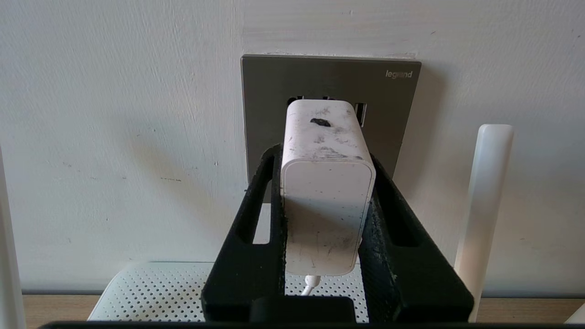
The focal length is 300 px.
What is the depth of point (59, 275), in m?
0.233
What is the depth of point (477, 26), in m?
0.146
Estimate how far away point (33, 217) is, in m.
0.204
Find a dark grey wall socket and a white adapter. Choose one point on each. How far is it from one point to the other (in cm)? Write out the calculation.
Dark grey wall socket: pixel (370, 82), depth ≈ 15.0 cm
White adapter: pixel (327, 172), depth ≈ 9.3 cm
Difference in the image plane ≈ 5.3 cm
Depth difference = 15.0 − 9.3 = 5.7 cm
Total distance = √(difference in the image plane² + depth difference²) = √(5.3² + 5.7²) = 7.8 cm
